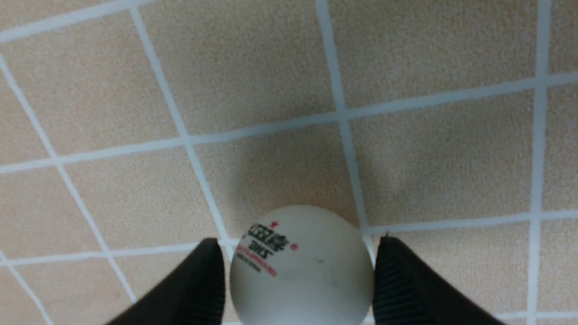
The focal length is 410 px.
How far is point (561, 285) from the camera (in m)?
0.117
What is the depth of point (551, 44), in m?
0.087
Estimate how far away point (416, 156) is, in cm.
10.5
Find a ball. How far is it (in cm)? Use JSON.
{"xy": [301, 267], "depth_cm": 9.4}
